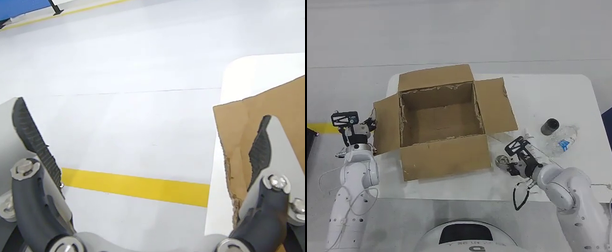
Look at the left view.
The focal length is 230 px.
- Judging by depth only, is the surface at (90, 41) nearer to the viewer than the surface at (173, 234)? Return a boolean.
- False
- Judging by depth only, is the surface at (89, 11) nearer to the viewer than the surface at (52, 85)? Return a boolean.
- False
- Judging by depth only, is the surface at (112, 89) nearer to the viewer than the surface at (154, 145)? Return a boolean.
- False
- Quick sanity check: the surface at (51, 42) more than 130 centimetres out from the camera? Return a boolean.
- True
